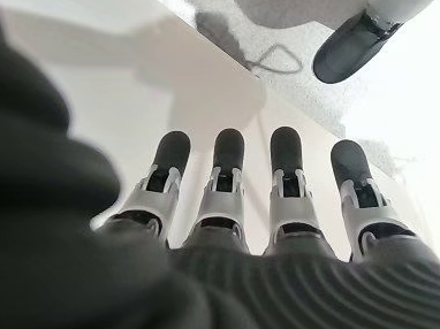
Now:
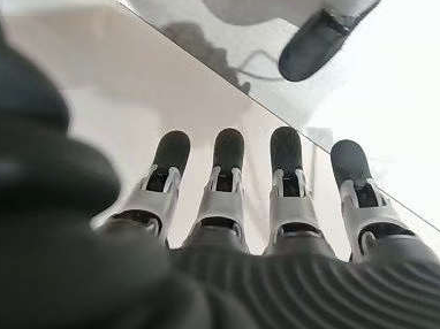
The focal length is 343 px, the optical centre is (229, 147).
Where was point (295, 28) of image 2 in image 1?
[331, 30]
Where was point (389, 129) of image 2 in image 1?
[423, 133]
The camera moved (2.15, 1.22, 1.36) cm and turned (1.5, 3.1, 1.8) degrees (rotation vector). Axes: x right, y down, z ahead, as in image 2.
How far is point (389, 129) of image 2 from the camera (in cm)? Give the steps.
Same point in image 1: (423, 133)
Lens distortion: small
Corrected for the turn = (423, 133) rotated by (-1.5, -3.1, -1.8) degrees = (399, 137)
Parallax in x = 399 - 389 = 10 px
Pixels from centre = 399 - 229 = 170 px
Depth = (focal length * move right - pixels from centre * move ahead) / parallax = (343 * 2.15 - 170 * 1.36) / 10 = (737.45 - 231.2) / 10 = 506.25 / 10 = 50.6 cm
